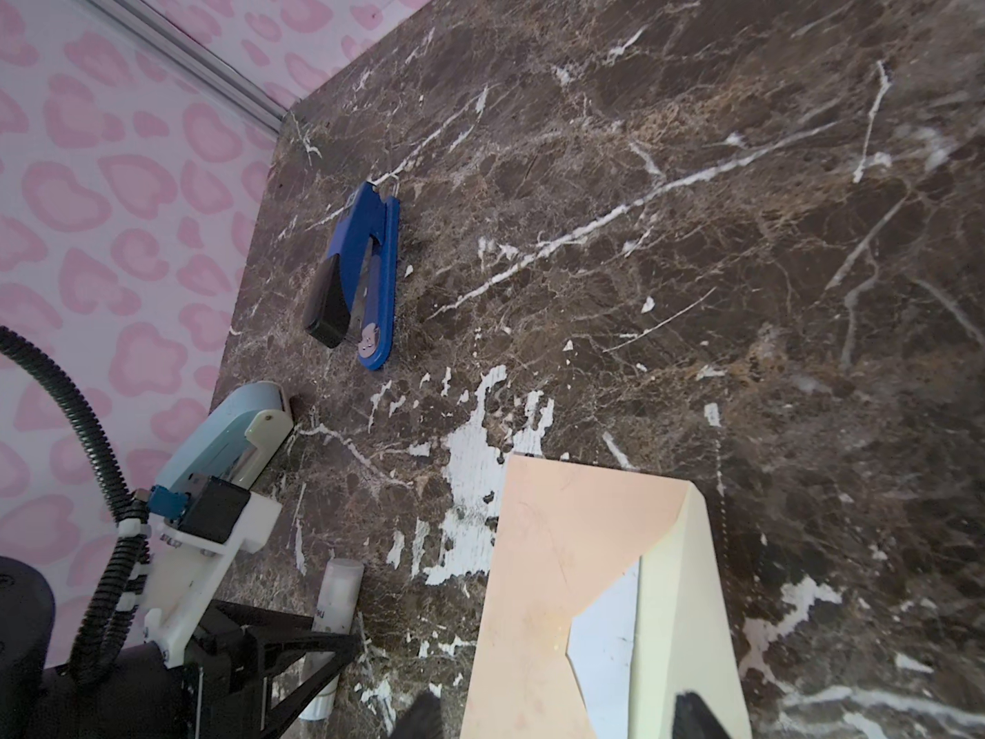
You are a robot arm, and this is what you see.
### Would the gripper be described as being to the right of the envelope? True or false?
False.

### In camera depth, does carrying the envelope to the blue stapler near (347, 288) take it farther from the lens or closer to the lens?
Farther.

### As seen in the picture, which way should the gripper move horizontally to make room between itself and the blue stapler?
Right.

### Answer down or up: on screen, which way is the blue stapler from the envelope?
Up.

